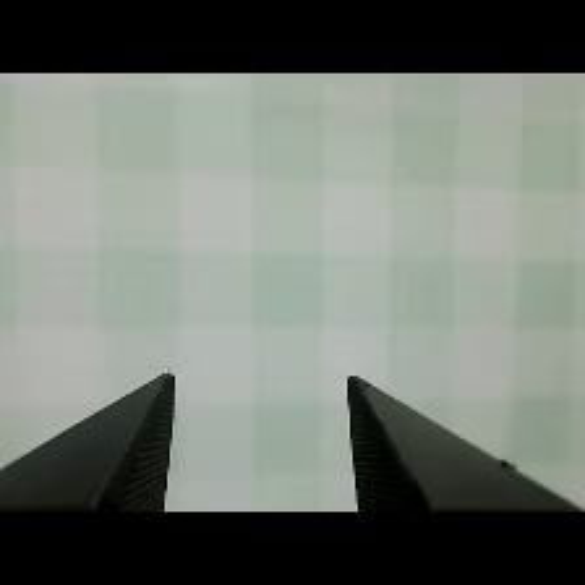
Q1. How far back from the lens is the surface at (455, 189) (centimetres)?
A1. 35.3cm.

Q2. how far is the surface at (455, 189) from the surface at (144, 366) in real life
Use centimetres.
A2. 19.7cm.

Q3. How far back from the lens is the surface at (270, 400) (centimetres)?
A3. 34.0cm.

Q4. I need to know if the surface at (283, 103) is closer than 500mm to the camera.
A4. Yes.

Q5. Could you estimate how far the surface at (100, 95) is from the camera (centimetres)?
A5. 30.9cm.

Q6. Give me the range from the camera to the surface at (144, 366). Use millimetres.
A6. 326mm.

